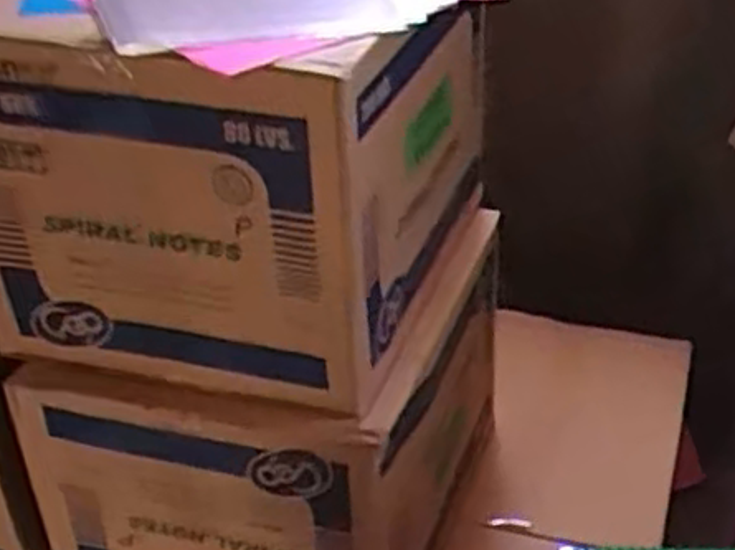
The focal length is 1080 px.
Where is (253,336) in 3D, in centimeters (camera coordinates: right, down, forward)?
(-8.8, 4.8, 85.8)

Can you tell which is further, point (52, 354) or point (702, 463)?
point (702, 463)

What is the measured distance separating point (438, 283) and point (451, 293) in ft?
0.072

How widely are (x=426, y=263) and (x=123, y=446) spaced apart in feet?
1.004

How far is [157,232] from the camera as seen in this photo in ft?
2.720

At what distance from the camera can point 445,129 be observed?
971 millimetres

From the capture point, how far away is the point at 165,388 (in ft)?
2.957

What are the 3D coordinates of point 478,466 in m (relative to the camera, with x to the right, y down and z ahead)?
(0.134, 0.233, 1.300)

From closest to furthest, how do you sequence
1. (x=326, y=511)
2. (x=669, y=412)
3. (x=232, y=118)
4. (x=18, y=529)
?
(x=232, y=118) → (x=326, y=511) → (x=18, y=529) → (x=669, y=412)

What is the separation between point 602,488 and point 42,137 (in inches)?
31.53

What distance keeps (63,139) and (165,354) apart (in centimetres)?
19.2

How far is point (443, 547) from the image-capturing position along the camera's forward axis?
115.9 centimetres

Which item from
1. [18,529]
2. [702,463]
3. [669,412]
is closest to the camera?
[18,529]

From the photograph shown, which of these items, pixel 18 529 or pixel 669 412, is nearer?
pixel 18 529

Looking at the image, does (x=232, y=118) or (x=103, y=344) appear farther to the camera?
(x=103, y=344)

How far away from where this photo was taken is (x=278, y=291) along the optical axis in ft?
2.706

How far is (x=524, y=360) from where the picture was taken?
1306 millimetres

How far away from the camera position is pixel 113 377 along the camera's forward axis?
36.07 inches

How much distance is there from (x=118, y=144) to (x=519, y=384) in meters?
0.655

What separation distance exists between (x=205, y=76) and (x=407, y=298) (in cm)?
27.3

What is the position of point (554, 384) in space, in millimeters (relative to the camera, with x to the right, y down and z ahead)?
(227, 132, 1299)

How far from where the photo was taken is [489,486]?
1308mm

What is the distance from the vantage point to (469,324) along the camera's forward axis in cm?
108.9
